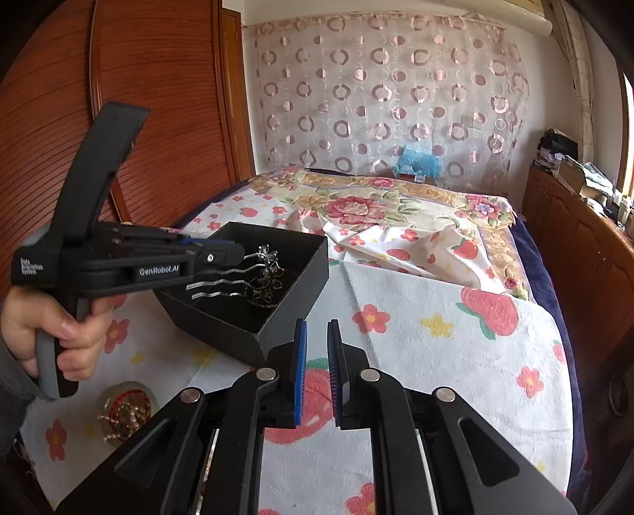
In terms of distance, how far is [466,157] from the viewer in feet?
4.849

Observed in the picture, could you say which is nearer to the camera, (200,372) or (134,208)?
(200,372)

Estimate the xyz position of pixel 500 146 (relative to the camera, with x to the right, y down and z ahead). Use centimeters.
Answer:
(139.3, -91.3, 128.0)

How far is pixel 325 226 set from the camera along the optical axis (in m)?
0.848

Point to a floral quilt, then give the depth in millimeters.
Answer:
[357, 205], 1060 millimeters

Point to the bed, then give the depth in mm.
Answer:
[435,329], 203 mm

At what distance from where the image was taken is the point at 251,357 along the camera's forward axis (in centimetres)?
17.2

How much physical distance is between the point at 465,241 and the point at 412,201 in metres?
0.505

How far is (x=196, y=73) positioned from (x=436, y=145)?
5.558 ft

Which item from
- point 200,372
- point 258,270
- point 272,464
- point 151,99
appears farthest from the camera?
point 151,99

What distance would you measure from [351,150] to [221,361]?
1.981m

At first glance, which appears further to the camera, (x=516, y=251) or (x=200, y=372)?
(x=516, y=251)

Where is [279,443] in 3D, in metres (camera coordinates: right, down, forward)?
(-0.026, 0.123, 0.137)

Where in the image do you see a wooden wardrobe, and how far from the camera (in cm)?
(158, 119), 71.0 cm

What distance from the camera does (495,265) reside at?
67.7 cm

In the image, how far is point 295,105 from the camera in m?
1.733

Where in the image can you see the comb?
(264, 253)

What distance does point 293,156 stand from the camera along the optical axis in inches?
80.38

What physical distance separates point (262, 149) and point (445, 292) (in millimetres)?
2272

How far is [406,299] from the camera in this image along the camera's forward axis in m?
0.236

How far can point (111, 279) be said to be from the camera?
0.085 meters
